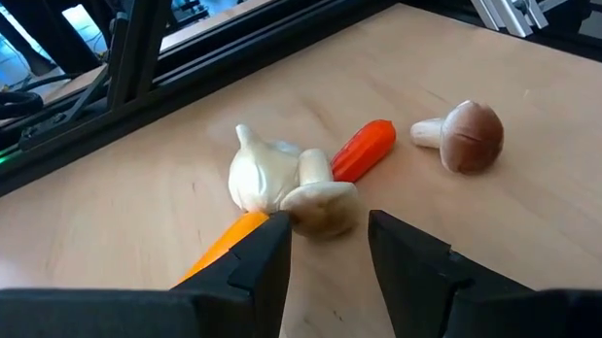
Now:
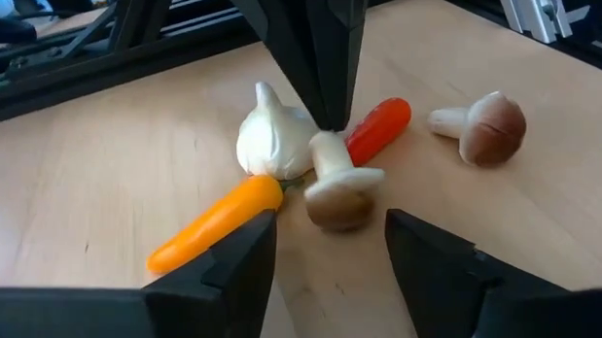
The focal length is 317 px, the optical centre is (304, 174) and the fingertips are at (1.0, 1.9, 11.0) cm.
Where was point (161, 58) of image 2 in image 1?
[156, 108]
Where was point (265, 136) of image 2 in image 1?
[252, 174]
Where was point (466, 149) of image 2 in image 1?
[447, 159]
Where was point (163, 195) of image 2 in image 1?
[169, 242]
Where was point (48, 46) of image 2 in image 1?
[54, 111]
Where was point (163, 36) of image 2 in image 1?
[156, 86]
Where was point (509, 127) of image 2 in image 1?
[483, 134]
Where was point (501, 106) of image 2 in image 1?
[473, 114]
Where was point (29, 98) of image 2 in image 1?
[41, 163]
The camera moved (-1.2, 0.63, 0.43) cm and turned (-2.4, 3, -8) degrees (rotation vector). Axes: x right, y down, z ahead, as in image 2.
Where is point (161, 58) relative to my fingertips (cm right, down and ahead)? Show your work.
In image 1: (156, 108)
Lens distortion: small
Corrected for the turn = (156, 108) rotated by (2.4, -3, 8) degrees = (146, 70)
Disparity in x = 146 - 161 = -15 px
Pixels from centre = 146 - 304 = -158 px
Depth = (focal length * move right - pixels from centre * move ahead) / disparity = (317 * (-1.2) - (-158) * 0.43) / (-15) = (-380.4 - (-67.94)) / (-15) = -312.46 / (-15) = 20.8 cm
Right of the camera = (x - centre x) * depth / focal length = (161 - 304) * 20.8 / 317 = -9.4 cm
Down from the camera = (y - centre y) * depth / focal length = (58 - 174) * 20.8 / 317 = -7.6 cm
Offset = (right, down, depth) - fingertips = (-9.4, -7.6, 20.8) - (1.0, 1.9, 11.0) = (-10.4, -9.5, 9.8) cm
Is that point where the fingertips would close? no
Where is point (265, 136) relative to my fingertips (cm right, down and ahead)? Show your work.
In image 1: (252, 174)
Lens distortion: small
Corrected for the turn = (252, 174) rotated by (2.4, -3, 8) degrees = (236, 152)
Disparity in x = 236 - 265 = -29 px
Pixels from centre = 236 - 304 = -68 px
Depth = (focal length * move right - pixels from centre * move ahead) / disparity = (317 * (-1.2) - (-68) * 0.43) / (-29) = (-380.4 - (-29.24)) / (-29) = -351.16 / (-29) = 12.1 cm
Right of the camera = (x - centre x) * depth / focal length = (265 - 304) * 12.1 / 317 = -1.5 cm
Down from the camera = (y - centre y) * depth / focal length = (136 - 174) * 12.1 / 317 = -1.5 cm
Offset = (right, down, depth) - fingertips = (-1.5, -1.5, 12.1) - (1.0, 1.9, 11.0) = (-2.5, -3.4, 1.1) cm
Is that point where the fingertips would close? no
